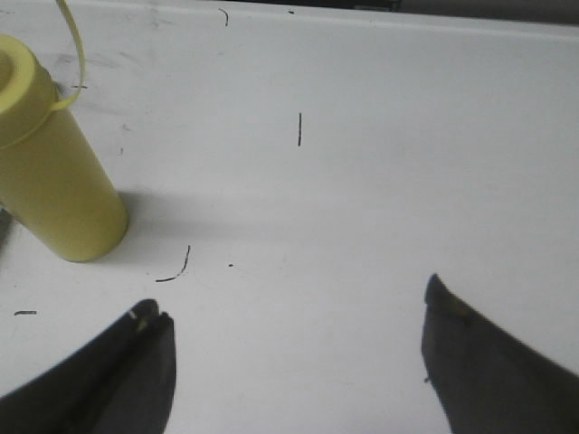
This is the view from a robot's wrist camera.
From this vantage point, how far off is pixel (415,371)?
Depth: 319 mm.
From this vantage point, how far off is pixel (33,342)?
Depth: 313 mm.
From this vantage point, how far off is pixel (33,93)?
Depth: 214 mm.
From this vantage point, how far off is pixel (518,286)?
Depth: 355 mm.
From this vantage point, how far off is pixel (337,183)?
Depth: 391 mm.
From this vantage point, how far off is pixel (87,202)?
Depth: 290 mm.
